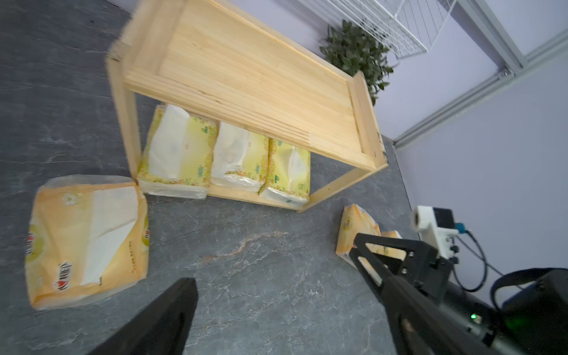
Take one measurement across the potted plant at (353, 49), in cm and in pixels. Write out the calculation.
Real size ≈ 20.1 cm
Endpoints: (329, 26), (388, 84)
Size in the image = √((388 - 329)² + (84 - 26)²) = 83 px
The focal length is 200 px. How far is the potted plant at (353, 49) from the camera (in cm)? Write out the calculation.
Distance from the camera = focal length · real size / size in the image = 200 · 20.1 / 83 = 48.4 cm
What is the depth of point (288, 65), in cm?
27.8
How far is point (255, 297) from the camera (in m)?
0.34
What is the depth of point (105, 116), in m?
0.33
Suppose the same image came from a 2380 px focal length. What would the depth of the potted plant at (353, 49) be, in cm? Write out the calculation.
Distance from the camera = focal length · real size / size in the image = 2380 · 20.1 / 83 = 576.4 cm
